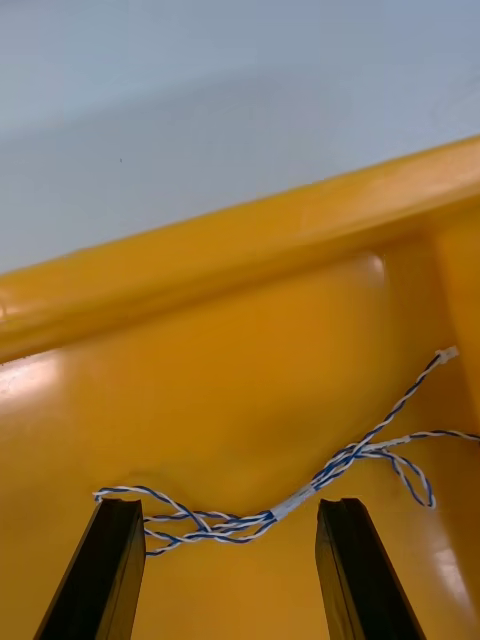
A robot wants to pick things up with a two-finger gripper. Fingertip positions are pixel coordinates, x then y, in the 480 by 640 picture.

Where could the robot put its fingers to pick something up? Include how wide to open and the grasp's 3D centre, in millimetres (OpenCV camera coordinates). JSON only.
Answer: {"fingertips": [[265, 469], [318, 523]], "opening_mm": 33, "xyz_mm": [26, 75, 166]}

